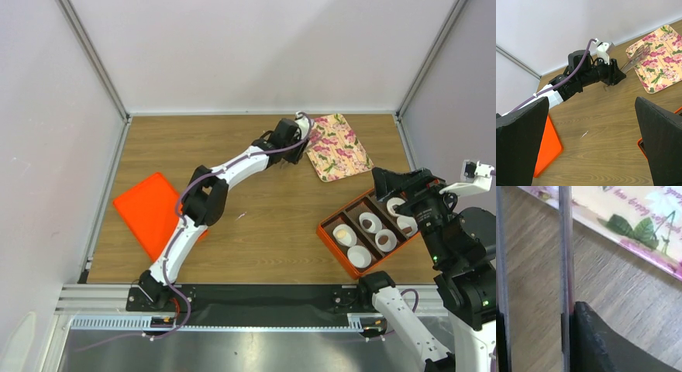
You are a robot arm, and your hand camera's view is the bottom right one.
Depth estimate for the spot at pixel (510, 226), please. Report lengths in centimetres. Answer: The spot at pixel (510, 226) appears at a camera distance of 19.2 centimetres.
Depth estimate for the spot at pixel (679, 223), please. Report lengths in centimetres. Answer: The spot at pixel (679, 223) appears at a camera distance of 20.5 centimetres.
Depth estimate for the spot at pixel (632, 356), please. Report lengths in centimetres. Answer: The spot at pixel (632, 356) appears at a camera distance of 9.2 centimetres.
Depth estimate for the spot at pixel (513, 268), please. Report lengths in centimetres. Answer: The spot at pixel (513, 268) appears at a camera distance of 19.1 centimetres.
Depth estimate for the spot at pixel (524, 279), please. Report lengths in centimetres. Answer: The spot at pixel (524, 279) appears at a camera distance of 19.2 centimetres.
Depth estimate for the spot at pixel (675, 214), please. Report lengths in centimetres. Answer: The spot at pixel (675, 214) appears at a camera distance of 20.4 centimetres.
